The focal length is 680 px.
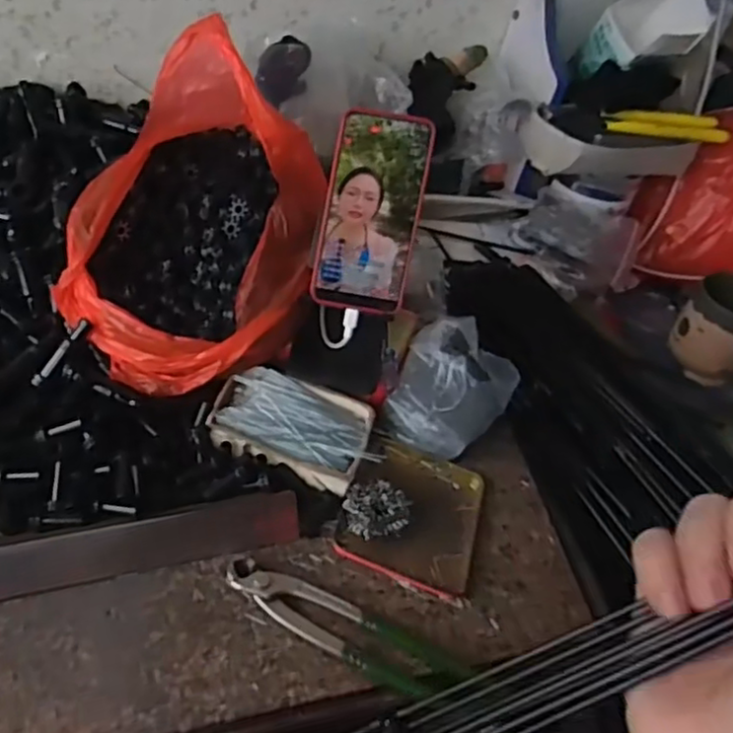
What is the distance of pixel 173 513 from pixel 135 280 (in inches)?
8.09

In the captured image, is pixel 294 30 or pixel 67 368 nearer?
pixel 67 368

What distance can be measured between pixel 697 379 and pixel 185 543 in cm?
61.2

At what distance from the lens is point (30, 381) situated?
0.516 meters

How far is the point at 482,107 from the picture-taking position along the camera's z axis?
821 millimetres

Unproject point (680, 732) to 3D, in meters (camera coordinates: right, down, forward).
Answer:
(0.103, 0.124, 0.272)

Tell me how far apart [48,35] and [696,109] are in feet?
2.555

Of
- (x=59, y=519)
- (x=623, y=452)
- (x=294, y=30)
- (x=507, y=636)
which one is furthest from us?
(x=294, y=30)

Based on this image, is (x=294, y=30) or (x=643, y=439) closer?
(x=643, y=439)

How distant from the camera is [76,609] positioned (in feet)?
1.528

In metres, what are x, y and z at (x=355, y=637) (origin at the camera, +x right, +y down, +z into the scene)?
(-0.013, 0.187, 0.500)

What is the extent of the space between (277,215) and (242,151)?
0.325ft

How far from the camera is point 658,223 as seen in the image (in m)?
0.933

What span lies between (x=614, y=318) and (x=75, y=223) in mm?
637

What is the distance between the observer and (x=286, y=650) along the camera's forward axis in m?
0.485

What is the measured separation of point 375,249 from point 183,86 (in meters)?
0.225

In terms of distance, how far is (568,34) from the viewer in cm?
92.8

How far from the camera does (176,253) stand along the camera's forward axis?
589 mm

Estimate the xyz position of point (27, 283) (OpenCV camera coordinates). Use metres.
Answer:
(-0.304, -0.074, 0.563)

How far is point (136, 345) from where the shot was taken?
533 millimetres

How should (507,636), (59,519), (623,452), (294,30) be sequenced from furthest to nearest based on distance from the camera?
(294,30) → (623,452) → (507,636) → (59,519)

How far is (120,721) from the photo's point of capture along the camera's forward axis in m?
0.426

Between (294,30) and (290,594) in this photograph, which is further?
(294,30)
